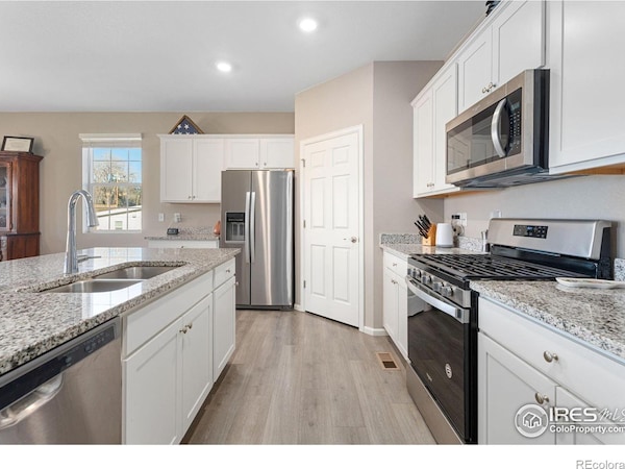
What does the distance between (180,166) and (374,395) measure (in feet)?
12.7

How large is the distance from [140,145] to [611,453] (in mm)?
5618

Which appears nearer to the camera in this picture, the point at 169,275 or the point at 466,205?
the point at 169,275

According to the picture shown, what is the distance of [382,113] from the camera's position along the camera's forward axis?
320 cm

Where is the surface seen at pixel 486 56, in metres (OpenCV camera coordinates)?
(1.02, -1.04, 1.90)

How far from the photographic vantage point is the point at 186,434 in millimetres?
1646

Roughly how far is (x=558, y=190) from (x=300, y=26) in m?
2.28

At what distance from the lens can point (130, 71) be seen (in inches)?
139

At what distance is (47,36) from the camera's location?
2.88m

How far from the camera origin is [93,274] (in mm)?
1496

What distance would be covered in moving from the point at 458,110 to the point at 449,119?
0.41ft

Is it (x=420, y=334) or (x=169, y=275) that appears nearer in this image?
(x=169, y=275)

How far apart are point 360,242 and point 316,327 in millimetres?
1009

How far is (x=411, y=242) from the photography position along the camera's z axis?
3.18m

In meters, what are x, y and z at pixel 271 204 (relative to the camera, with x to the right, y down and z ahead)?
(-0.51, -0.37, 3.99)

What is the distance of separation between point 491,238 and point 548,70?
1.05 meters

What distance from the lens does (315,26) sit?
8.82ft

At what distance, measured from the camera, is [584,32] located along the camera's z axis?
122 centimetres

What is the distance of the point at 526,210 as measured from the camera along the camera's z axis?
1.95 metres

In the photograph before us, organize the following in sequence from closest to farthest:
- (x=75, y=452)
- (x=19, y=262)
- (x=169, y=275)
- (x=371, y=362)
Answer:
(x=75, y=452)
(x=169, y=275)
(x=19, y=262)
(x=371, y=362)

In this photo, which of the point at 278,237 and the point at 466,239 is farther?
the point at 278,237

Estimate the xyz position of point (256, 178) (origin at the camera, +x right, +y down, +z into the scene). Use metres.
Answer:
(-0.70, -0.70, 4.02)

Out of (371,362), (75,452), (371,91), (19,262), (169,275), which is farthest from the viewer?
(371,91)
